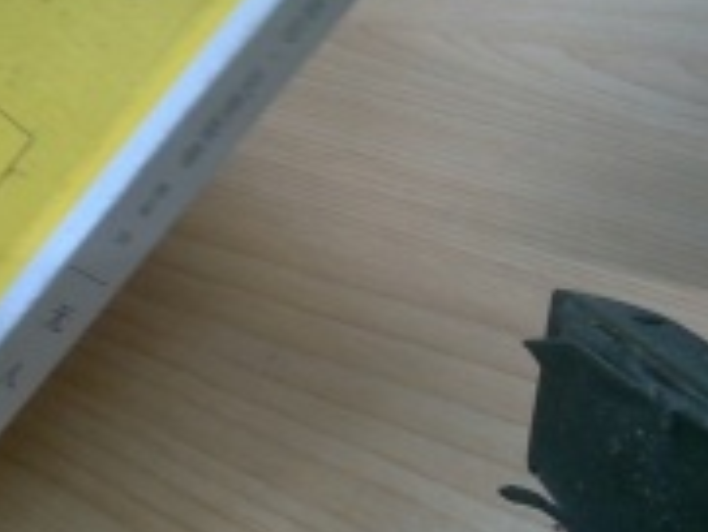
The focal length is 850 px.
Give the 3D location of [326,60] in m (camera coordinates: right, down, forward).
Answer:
(-0.010, -0.064, 0.271)

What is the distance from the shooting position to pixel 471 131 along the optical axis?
0.236m

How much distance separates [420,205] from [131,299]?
75 millimetres

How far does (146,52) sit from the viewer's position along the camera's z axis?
0.138 metres

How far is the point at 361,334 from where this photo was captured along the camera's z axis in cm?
18.9

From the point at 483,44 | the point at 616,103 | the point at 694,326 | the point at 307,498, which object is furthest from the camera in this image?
the point at 483,44

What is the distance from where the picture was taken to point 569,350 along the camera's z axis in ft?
0.286

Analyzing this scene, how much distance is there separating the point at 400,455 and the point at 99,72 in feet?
0.295

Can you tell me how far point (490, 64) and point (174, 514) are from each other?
0.159 metres

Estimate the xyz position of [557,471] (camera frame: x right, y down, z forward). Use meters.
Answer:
(0.020, 0.020, 0.090)

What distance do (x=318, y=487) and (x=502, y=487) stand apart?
3.3cm

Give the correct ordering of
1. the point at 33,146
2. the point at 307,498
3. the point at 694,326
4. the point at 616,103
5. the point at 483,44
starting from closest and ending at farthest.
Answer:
the point at 33,146
the point at 307,498
the point at 694,326
the point at 616,103
the point at 483,44

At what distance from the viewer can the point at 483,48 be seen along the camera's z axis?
264 mm

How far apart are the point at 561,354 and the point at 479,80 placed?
17.6cm

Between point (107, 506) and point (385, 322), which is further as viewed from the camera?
point (385, 322)

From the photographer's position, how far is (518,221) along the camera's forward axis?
0.209 metres

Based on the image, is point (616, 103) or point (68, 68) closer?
point (68, 68)

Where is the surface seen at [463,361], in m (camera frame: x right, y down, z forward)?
(0.021, 0.020, 0.181)

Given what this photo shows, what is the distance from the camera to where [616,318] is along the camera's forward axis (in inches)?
3.43

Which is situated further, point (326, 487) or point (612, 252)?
point (612, 252)

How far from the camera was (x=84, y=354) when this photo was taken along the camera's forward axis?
19.4 cm

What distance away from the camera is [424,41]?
27.1 centimetres

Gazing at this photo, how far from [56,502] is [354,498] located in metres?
0.060
